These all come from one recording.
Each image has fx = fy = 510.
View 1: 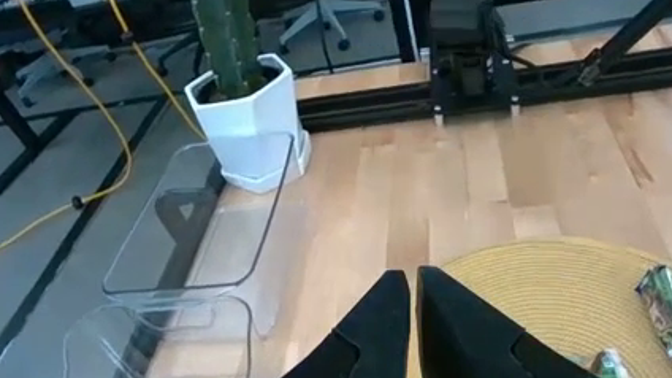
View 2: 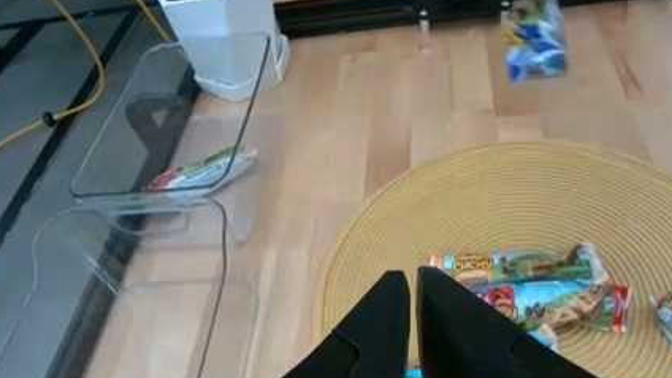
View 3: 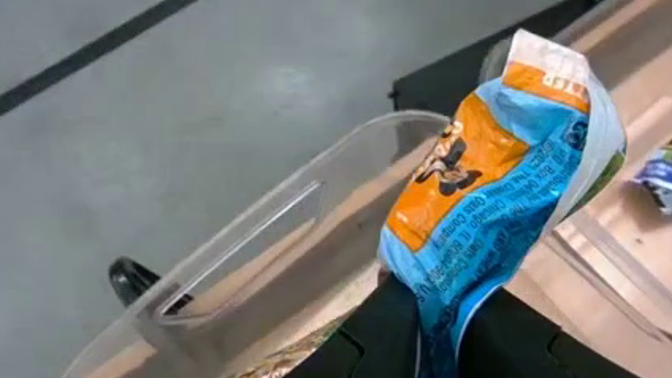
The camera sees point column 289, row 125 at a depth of 1.40 metres.
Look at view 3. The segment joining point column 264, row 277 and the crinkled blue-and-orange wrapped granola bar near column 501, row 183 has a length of 0.19 metres.
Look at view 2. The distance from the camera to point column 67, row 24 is 3.23 metres.
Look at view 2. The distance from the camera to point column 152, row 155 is 0.62 metres.
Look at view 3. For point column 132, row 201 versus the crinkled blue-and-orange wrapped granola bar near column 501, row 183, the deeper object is point column 132, row 201.
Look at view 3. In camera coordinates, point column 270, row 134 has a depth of 1.39 metres.
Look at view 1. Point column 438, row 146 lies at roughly 0.71 metres from the camera.
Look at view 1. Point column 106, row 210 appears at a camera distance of 2.51 metres.
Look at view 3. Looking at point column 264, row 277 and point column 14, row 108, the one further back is point column 14, row 108.
